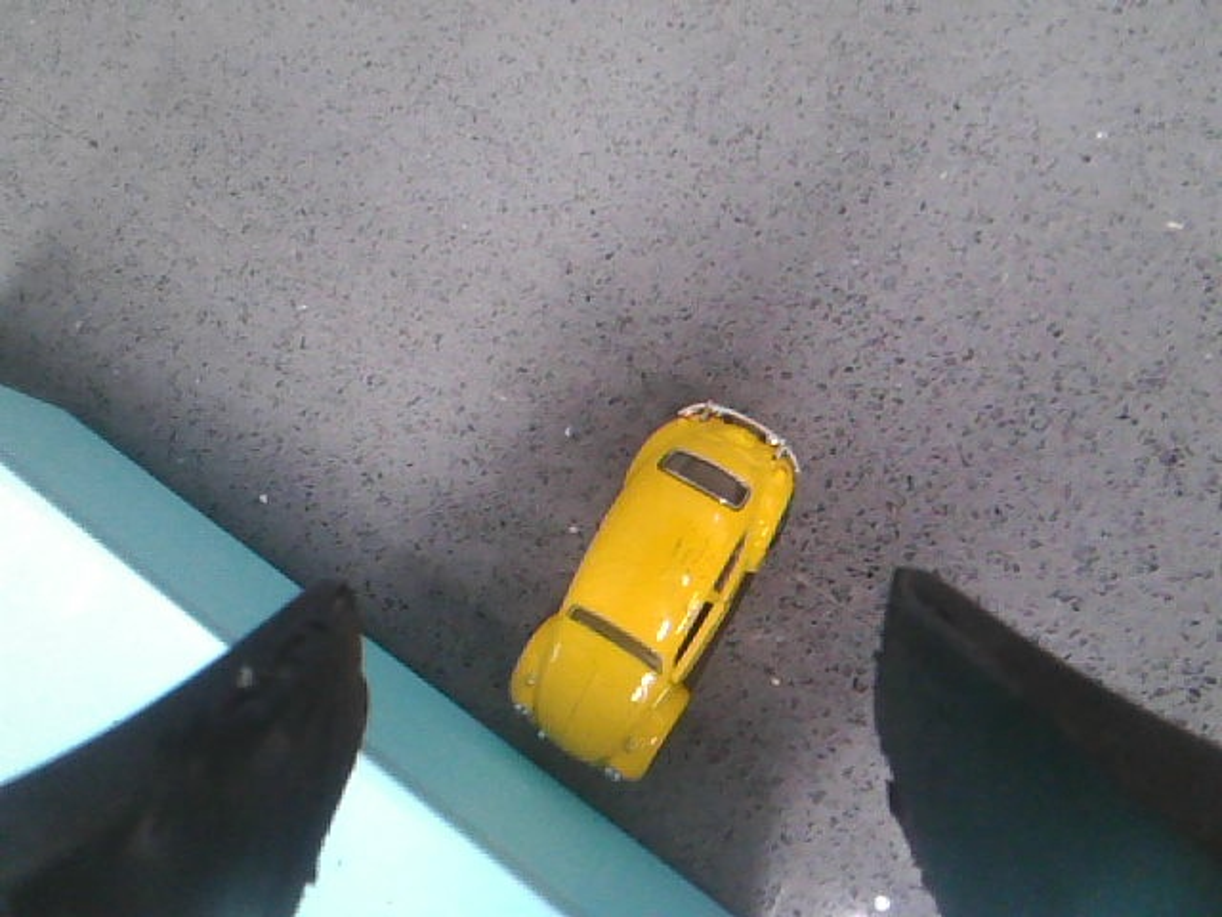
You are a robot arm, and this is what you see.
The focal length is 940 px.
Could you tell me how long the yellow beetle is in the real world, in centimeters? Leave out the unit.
10.8
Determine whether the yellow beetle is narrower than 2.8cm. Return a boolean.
false
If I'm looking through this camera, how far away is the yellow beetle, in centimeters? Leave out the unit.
25.4
